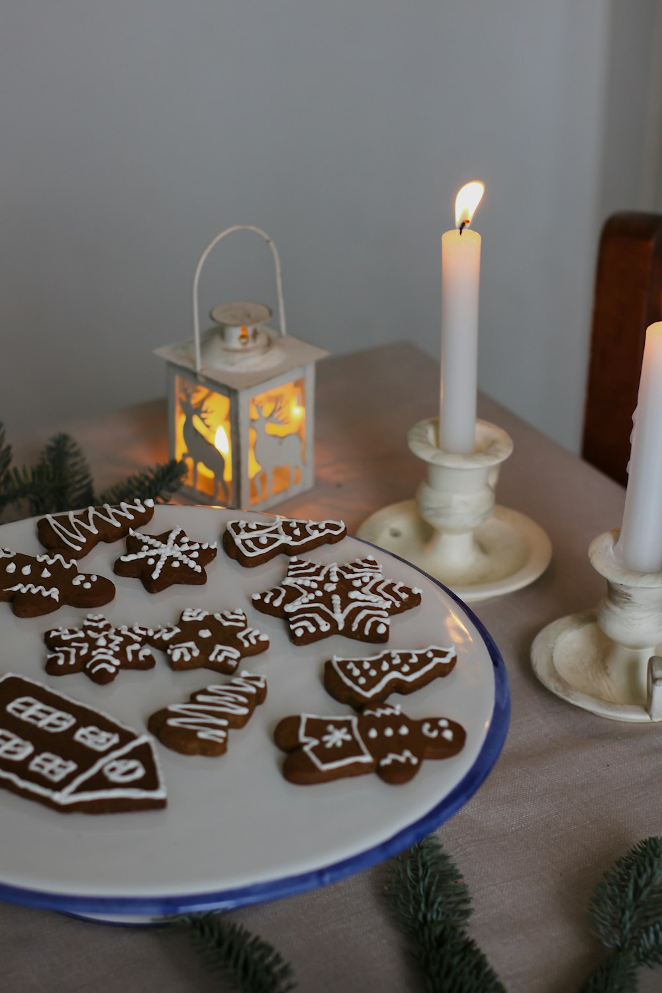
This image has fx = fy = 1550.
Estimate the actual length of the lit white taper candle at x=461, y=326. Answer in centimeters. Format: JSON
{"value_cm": 16.2}
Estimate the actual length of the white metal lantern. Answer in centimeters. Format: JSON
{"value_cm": 18.8}
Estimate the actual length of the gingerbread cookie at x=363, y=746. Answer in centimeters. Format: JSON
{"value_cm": 8.5}
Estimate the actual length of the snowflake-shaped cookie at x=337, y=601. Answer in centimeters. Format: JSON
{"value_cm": 8.7}
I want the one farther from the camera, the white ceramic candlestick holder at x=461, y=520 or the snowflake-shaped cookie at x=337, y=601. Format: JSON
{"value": "white ceramic candlestick holder"}
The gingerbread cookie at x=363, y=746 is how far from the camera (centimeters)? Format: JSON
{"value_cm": 71.5}
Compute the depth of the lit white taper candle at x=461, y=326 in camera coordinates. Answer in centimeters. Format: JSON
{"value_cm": 92.4}
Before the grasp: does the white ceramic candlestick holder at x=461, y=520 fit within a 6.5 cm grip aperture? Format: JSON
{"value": false}
